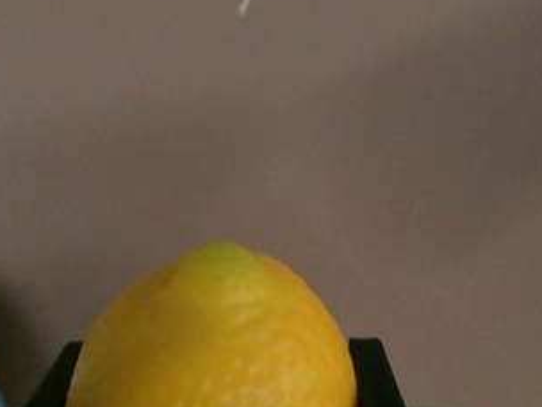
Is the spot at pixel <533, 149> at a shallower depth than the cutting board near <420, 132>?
Not in frame.

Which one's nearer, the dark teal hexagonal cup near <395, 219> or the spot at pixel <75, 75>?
Not found.

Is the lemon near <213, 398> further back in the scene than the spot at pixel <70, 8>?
No.

